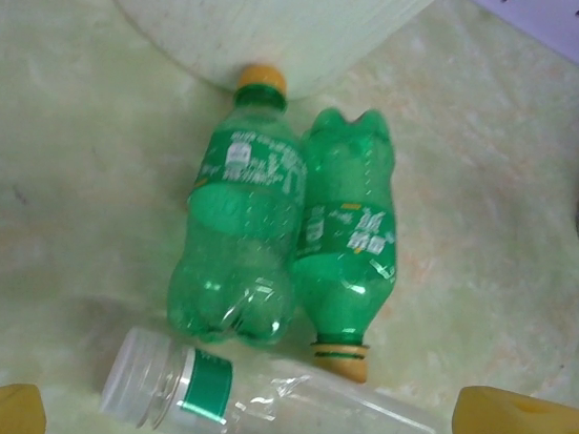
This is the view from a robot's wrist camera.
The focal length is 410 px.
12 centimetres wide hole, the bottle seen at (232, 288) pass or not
Yes.
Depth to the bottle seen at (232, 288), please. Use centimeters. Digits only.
18.3
